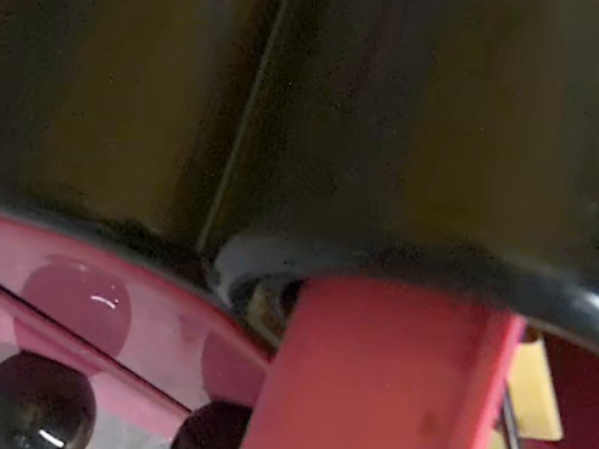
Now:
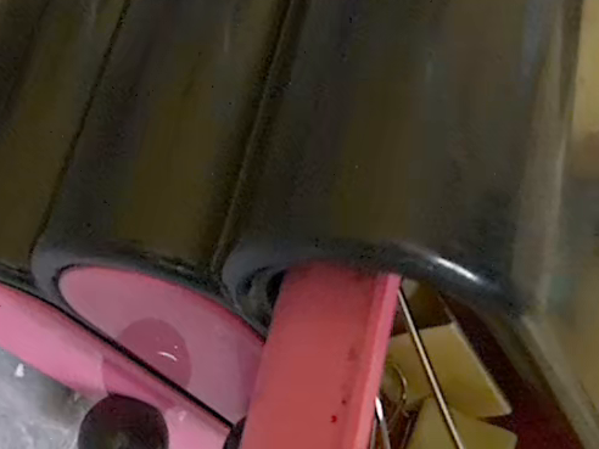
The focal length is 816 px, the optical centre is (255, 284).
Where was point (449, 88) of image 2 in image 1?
out of view
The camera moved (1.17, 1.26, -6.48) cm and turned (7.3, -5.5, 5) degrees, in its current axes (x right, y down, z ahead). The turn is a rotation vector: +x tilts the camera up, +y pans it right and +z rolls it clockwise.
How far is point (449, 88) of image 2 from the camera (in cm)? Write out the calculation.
Match in image 1: out of view, so can't triangulate
Depth ≈ 16.1 cm
